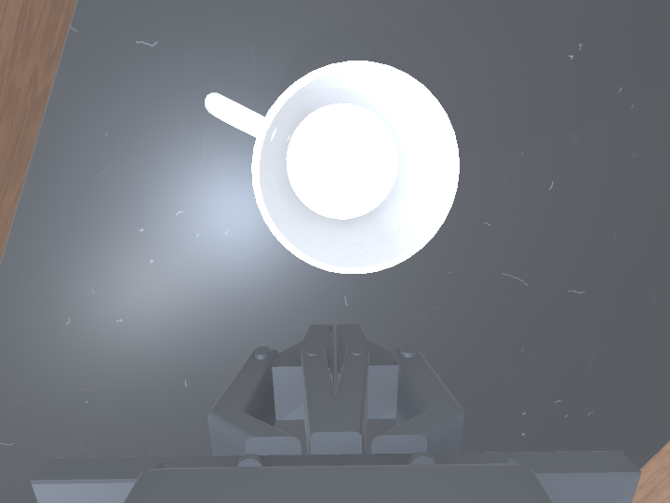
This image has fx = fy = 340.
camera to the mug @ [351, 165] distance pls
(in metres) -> 0.243
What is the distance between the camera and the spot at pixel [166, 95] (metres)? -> 0.229
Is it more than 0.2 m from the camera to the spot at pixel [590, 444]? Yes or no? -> yes
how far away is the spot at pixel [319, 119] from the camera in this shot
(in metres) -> 0.233
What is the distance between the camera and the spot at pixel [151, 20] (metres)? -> 0.216
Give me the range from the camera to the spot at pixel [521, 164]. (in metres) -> 0.250
